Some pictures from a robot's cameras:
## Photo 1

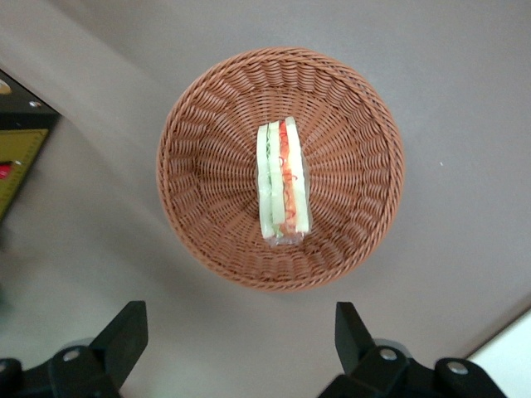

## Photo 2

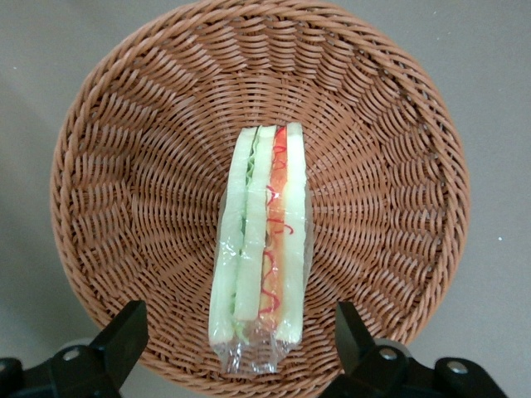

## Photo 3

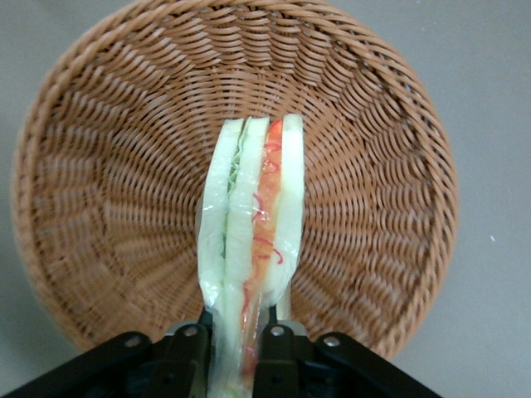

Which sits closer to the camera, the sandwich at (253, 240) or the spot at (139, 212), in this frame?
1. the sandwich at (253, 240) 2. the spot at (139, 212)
1.
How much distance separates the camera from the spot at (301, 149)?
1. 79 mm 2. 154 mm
2.
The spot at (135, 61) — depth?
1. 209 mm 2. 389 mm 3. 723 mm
1.
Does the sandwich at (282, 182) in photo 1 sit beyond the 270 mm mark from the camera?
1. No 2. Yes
2.
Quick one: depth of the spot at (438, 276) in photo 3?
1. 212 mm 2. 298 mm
1.
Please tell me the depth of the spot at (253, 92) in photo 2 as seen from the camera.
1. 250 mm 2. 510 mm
1.
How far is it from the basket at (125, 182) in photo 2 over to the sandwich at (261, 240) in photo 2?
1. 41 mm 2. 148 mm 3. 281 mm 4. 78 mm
2.
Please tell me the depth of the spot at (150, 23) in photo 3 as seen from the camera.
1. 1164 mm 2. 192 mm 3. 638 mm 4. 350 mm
2.
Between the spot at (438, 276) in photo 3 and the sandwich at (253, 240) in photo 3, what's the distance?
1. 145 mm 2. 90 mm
1.
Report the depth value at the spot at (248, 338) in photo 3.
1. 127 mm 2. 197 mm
1.
